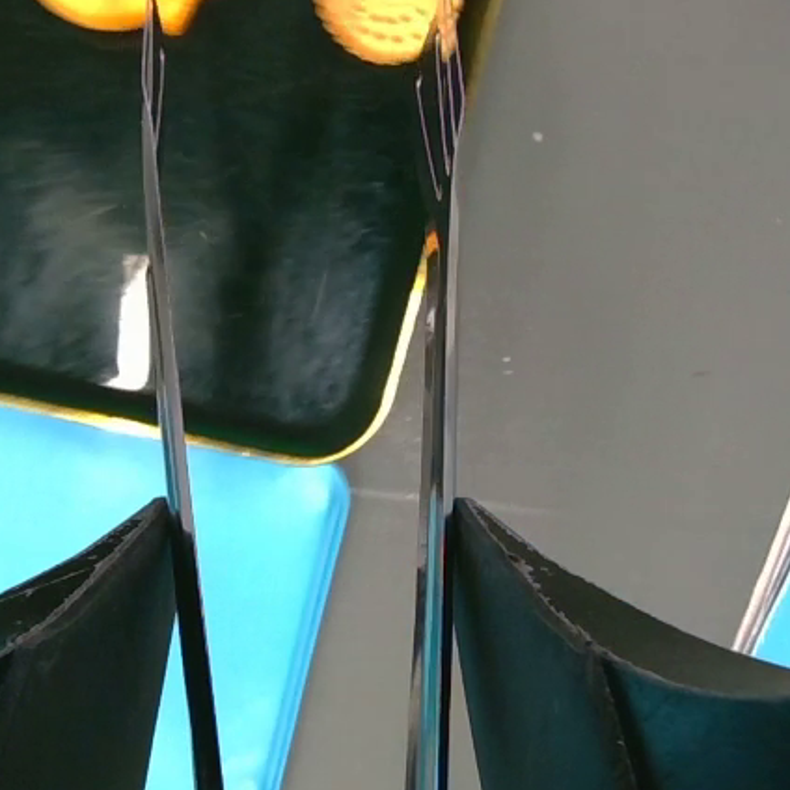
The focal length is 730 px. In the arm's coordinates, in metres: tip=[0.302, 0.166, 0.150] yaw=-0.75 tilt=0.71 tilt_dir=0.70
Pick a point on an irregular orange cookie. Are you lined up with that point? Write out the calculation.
Irregular orange cookie: at (379, 8)
Spot straight below the gripper: (281, 409)
Error right in the picture ~ 0.032 m
Error up in the picture ~ 0.138 m
Picture right, in the arm's axes = (cos(yaw), sin(yaw)) = (cos(-0.75), sin(-0.75)) = (0.732, -0.682)
Picture up, in the arm's axes = (-sin(yaw), cos(yaw)) = (0.682, 0.732)
Move = error right * picture right + error up * picture up = 0.032 * (0.732, -0.682) + 0.138 * (0.682, 0.732) = (0.118, 0.079) m
New position = tip + move = (0.302, 0.166) + (0.118, 0.079) = (0.420, 0.245) m
Distance to move = sqrt(0.118**2 + 0.079**2) = 0.142 m
Lined up (within 0.02 m)? 0.142 >= 0.02, so no
